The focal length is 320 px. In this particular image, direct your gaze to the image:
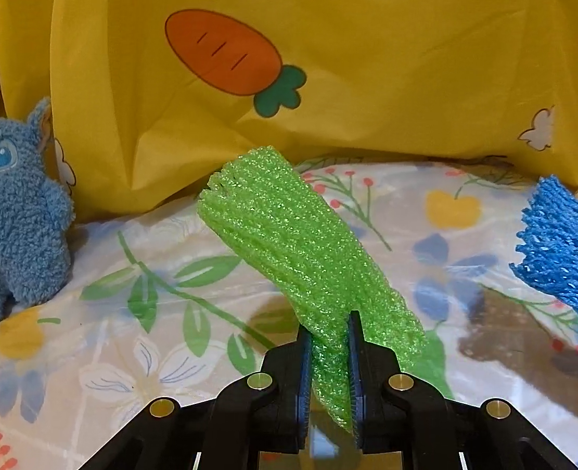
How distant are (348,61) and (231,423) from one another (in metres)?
0.311

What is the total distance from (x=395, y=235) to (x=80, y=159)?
1.022 ft

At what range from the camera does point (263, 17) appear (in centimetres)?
26.7

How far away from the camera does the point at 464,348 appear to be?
184 mm

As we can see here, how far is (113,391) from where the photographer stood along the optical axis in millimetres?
173

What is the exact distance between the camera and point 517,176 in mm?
333

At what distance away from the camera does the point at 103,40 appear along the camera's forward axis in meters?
0.178

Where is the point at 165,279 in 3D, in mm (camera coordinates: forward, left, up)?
(248, 104, -36)

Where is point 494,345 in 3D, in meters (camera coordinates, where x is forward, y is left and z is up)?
(0.181, -0.144, -0.079)

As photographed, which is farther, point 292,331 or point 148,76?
point 148,76

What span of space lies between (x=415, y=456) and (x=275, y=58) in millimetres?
344

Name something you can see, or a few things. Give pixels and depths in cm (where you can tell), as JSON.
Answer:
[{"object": "green foam net sleeve", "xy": [297, 251]}, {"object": "yellow carrot-print curtain", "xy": [386, 42], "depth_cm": 24.6}, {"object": "blue plush toy", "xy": [1, 224]}]

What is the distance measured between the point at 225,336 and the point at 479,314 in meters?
0.190

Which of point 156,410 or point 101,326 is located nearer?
point 156,410

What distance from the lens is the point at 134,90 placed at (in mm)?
241

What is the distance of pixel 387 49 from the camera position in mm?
250

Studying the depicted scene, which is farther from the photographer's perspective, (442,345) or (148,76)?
(148,76)

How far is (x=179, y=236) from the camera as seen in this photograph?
28.9 cm
